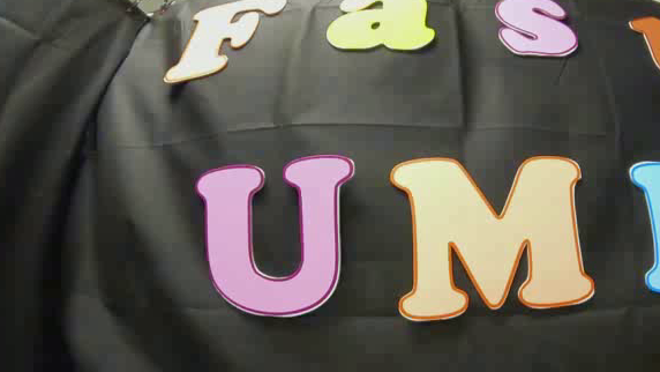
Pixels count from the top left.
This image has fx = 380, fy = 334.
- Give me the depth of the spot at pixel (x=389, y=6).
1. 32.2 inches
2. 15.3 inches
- 1
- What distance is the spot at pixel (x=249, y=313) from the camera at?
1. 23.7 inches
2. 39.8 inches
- 1
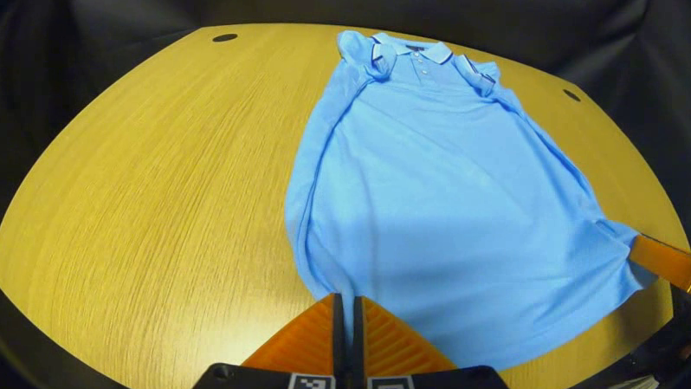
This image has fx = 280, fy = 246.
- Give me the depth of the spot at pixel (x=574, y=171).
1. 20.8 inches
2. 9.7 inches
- 2
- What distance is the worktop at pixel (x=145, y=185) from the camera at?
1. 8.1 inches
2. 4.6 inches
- 1
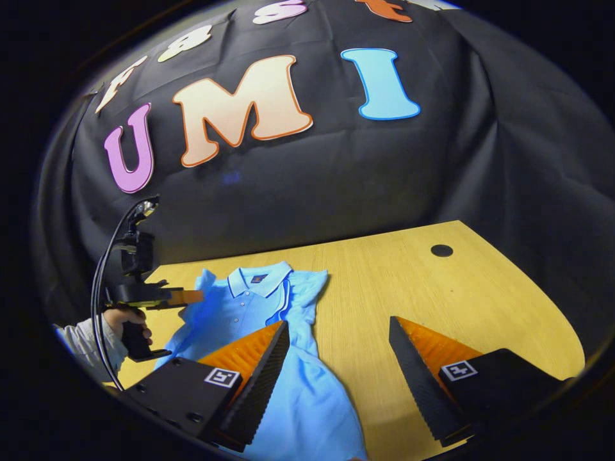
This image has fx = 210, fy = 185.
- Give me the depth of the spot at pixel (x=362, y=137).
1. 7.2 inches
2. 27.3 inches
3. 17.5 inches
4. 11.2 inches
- 3
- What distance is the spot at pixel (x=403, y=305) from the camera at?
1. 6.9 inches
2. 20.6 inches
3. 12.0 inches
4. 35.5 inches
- 3
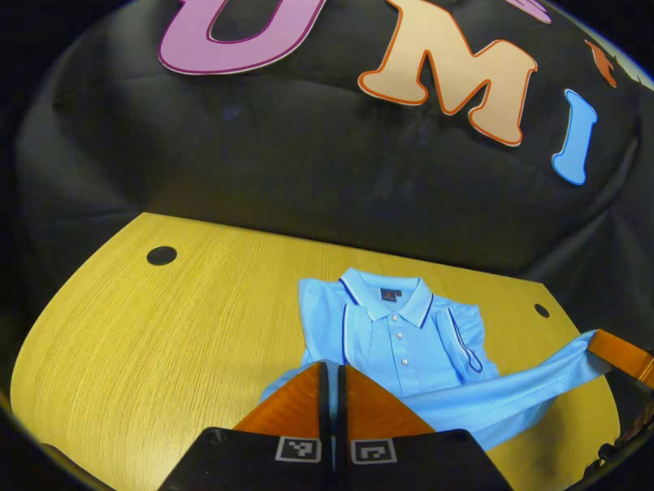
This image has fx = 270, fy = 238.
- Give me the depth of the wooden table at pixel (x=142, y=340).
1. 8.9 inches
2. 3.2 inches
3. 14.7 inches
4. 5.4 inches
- 1
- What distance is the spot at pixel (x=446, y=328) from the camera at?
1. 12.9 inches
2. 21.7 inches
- 1
